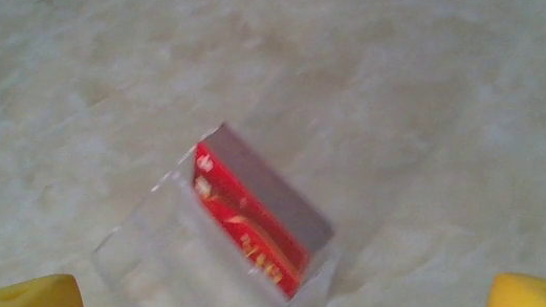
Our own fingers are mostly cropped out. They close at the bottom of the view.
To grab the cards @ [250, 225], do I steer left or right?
Pretty sure it's left.
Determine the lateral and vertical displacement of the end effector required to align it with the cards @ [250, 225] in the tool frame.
The gripper should go 1.6 cm left and 5.6 cm down.
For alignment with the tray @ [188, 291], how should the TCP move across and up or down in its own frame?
The in-plane displacement from the gripper axis to the tray @ [188, 291] amounts to 5.9 cm left and 12.6 cm down.
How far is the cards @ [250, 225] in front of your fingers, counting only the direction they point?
Close to 9.9 cm.
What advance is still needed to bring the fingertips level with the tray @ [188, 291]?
It's 12.3 cm.
